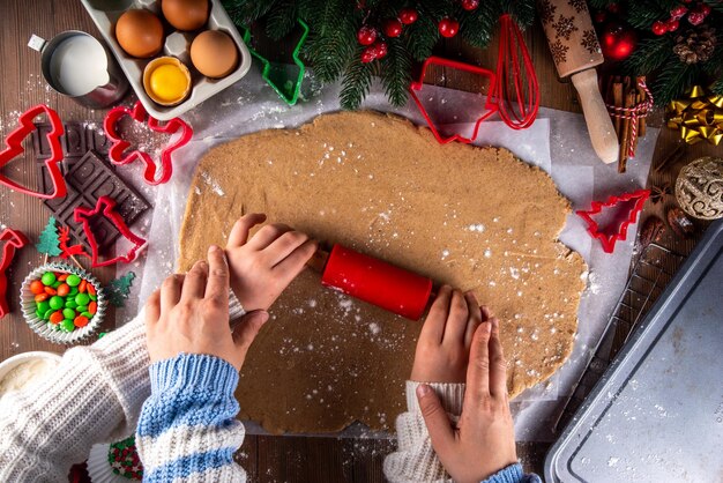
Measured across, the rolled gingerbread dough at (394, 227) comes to 34.0 cm.
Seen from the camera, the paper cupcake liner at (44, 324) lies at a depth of 80.9 cm.
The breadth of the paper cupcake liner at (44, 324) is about 7.2 cm.
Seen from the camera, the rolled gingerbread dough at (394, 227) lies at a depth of 82.5 cm.
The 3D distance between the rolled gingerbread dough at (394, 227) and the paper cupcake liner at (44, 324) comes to 30.5 cm.
